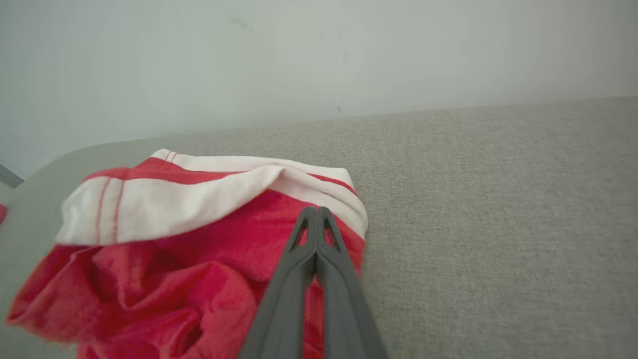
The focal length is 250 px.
**Question:** So how far away from us is the spot at pixel (323, 38) in this picture? Use a full sentence.
**Answer:** The spot at pixel (323, 38) has a depth from the camera of 391 millimetres.

**Question:** Give the 3D distance separating the garment at (199, 259) and the spot at pixel (310, 65). Use a full sentence.
**Answer:** distance from the garment at (199, 259) to the spot at pixel (310, 65) is roughly 397 millimetres

**Question:** Let me know the depth of the garment at (199, 259). Use a full sentence.
**Answer:** The photo places the garment at (199, 259) at a depth of 112 millimetres.

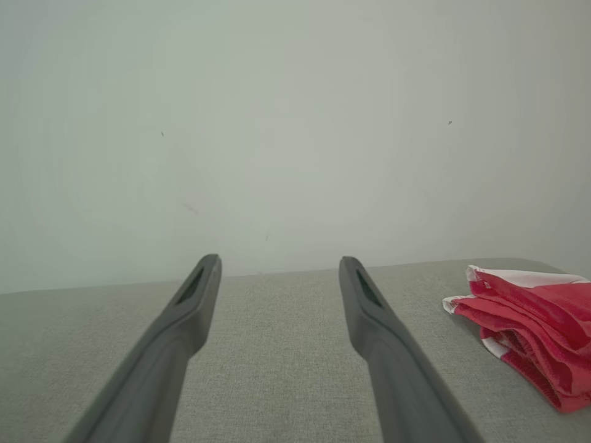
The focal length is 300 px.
**Question:** So how far away from us is the spot at pixel (371, 160) in this picture? Use a full sentence.
**Answer:** The spot at pixel (371, 160) has a depth from the camera of 611 millimetres.

**Question:** Give the 3D distance separating the folded garment at (562, 335) and the spot at pixel (277, 421). Use a full sentence.
**Answer:** distance from the folded garment at (562, 335) to the spot at pixel (277, 421) is roughly 227 millimetres

**Question:** Let me know the depth of the folded garment at (562, 335). Use a full sentence.
**Answer:** The photo places the folded garment at (562, 335) at a depth of 230 millimetres.

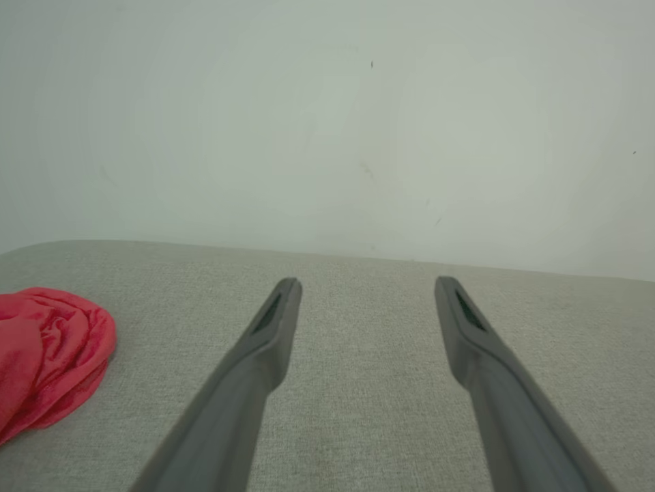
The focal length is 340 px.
**Question:** So how far away from us is the garment at (4, 363) in this picture? Use a full sentence.
**Answer:** The garment at (4, 363) has a depth from the camera of 181 millimetres.

**Question:** Give the 3D distance separating the garment at (4, 363) and the spot at pixel (167, 366). Use a full sentence.
**Answer:** distance from the garment at (4, 363) to the spot at pixel (167, 366) is roughly 86 millimetres

**Question:** Let me know the depth of the spot at pixel (467, 462). Use a full sentence.
**Answer:** The photo places the spot at pixel (467, 462) at a depth of 196 millimetres.

